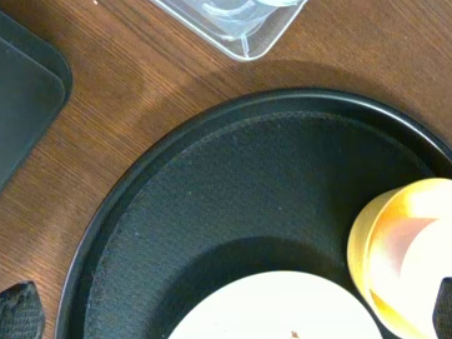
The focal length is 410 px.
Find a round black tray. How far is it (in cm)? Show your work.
Position in the image: (236, 202)
Edge pixels: (64, 291), (438, 138)
Size in pixels = sqrt((438 - 64)^2 + (291 - 138)^2) = 404 px
Real size ≈ 30.3 cm
Depth = focal length * real size / size in pixels = 410 * 30.3 / 404 = 30.8 cm
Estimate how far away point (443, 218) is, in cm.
25.1
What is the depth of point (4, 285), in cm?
26.6
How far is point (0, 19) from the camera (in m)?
0.265
